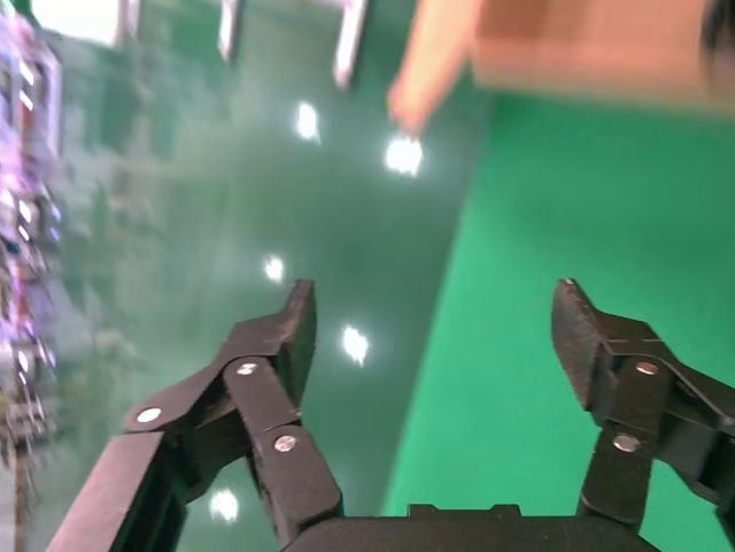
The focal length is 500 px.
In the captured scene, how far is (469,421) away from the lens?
336mm

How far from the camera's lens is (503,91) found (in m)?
0.308

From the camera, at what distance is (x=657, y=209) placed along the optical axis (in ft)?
0.797

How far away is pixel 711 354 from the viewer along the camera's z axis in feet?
0.738

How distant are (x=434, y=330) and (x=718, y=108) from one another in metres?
0.213

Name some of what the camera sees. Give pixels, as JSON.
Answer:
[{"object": "box", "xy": [629, 62]}]

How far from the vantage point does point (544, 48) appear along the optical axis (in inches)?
11.01

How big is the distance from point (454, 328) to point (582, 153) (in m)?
0.140

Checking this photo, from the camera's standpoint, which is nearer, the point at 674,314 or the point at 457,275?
the point at 674,314

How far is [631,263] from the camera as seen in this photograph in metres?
0.253

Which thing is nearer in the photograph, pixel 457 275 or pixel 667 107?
pixel 667 107

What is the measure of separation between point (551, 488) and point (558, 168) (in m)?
0.190

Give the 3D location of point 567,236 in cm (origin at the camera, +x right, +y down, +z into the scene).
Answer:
(11.5, -2.3, 27.9)

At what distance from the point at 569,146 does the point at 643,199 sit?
5.3 cm

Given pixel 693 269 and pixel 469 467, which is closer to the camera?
pixel 693 269

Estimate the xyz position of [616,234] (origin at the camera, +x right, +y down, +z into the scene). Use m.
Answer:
(0.134, -0.023, 0.259)

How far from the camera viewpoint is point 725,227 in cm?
22.1

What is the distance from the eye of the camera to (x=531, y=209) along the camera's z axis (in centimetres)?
29.6
